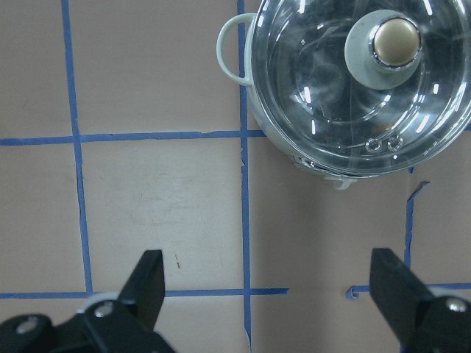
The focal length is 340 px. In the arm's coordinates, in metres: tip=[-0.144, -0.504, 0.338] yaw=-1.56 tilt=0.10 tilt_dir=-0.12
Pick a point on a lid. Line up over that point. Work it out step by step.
Lid: pixel (360, 80)
Spot straight below the gripper: (252, 177)
Gap right in the picture ≈ 0.095 m
Gap up in the picture ≈ 0.106 m
Picture right, in the arm's axes = (cos(yaw), sin(yaw)) = (cos(-1.56), sin(-1.56)) = (0.011, -1.000)
Picture up, in the arm's axes = (-sin(yaw), cos(yaw)) = (1.000, 0.011)
Move = gap right × picture right + gap up × picture up = 0.095 × (0.011, -1.000) + 0.106 × (1.000, 0.011) = (0.107, -0.094) m
Target = tip + move = (-0.144, -0.504) + (0.107, -0.094) = (-0.037, -0.598) m
Distance to move = √(0.107² + (-0.094)²) = 0.142 m
Lined up before moving (within 0.02 m)? 0.142 ≥ 0.02, so no
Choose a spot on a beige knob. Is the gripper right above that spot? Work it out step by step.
Beige knob: pixel (396, 44)
Spot straight below the gripper: (252, 177)
Gap right in the picture ≈ 0.115 m
Gap up in the picture ≈ 0.131 m
Picture right, in the arm's axes = (cos(yaw), sin(yaw)) = (cos(-1.56), sin(-1.56)) = (0.011, -1.000)
Picture up, in the arm's axes = (-sin(yaw), cos(yaw)) = (1.000, 0.011)
Move = gap right × picture right + gap up × picture up = 0.115 × (0.011, -1.000) + 0.131 × (1.000, 0.011) = (0.132, -0.114) m
Target = tip + move = (-0.144, -0.504) + (0.132, -0.114) = (-0.012, -0.618) m
Distance to move = √(0.132² + (-0.114)²) = 0.174 m
Lined up (within 0.02 m)? 0.174 ≥ 0.02, so no
